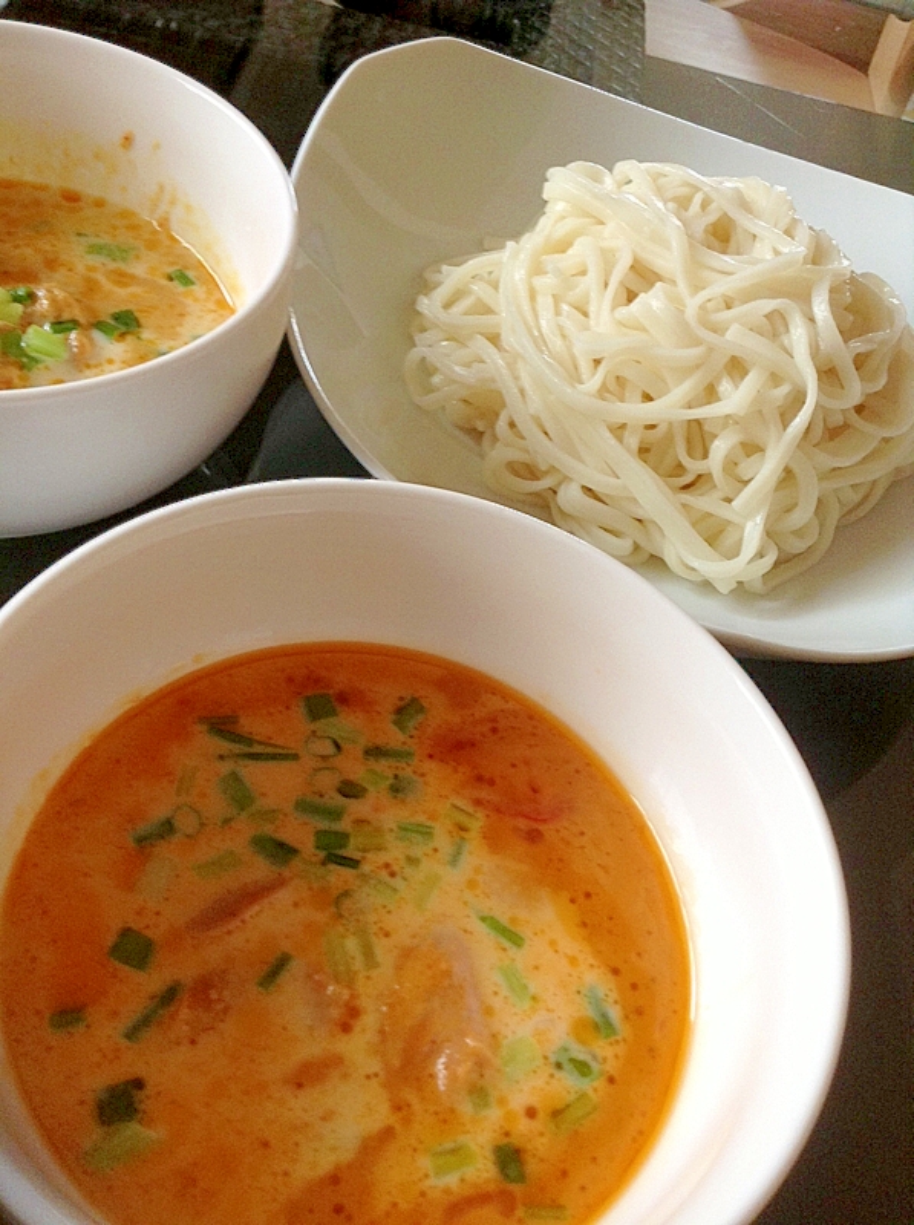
Question: What length does the chopped green onion located at (118, 1146) have?
Answer: 1.2 cm

Question: Any idea how wide the chopped green onion located at (118, 1146) is?
Answer: 0.6 cm

